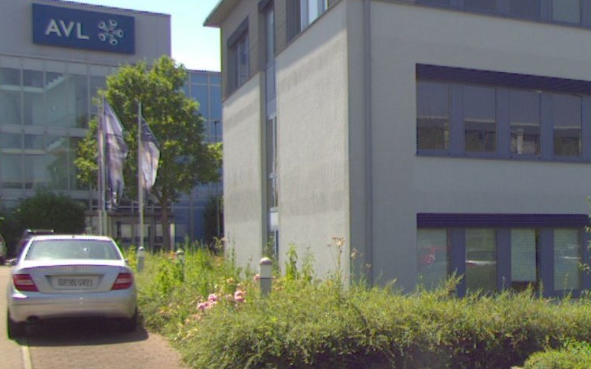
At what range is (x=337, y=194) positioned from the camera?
1692cm

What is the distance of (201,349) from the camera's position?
809cm

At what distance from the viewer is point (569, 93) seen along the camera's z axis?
18286 millimetres

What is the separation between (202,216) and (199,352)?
140 ft

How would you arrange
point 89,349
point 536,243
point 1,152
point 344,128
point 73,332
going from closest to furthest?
point 89,349 < point 73,332 < point 344,128 < point 536,243 < point 1,152

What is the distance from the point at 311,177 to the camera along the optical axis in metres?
18.8

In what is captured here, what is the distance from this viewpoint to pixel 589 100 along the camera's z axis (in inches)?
720

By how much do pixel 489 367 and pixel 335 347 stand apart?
72.1 inches

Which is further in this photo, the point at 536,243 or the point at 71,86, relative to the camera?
the point at 71,86

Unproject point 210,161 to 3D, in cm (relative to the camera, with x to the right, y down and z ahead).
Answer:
(-454, -118, 4332)

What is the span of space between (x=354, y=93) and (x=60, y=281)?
25.0 ft

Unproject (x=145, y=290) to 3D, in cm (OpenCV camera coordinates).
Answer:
(-260, 182, 1390)

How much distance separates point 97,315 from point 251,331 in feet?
14.5

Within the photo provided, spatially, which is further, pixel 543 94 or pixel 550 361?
pixel 543 94

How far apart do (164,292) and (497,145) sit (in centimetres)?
907

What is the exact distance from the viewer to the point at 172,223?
46.3 m

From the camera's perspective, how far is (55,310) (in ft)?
35.7

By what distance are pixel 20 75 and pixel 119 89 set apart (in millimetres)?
9495

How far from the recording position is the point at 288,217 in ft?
67.6

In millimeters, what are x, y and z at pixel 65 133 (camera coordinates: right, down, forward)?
(-13376, -2801, 48199)

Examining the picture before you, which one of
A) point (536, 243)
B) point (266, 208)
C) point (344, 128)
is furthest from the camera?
point (266, 208)

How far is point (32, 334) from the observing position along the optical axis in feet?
38.2

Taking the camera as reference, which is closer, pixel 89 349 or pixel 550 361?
pixel 550 361
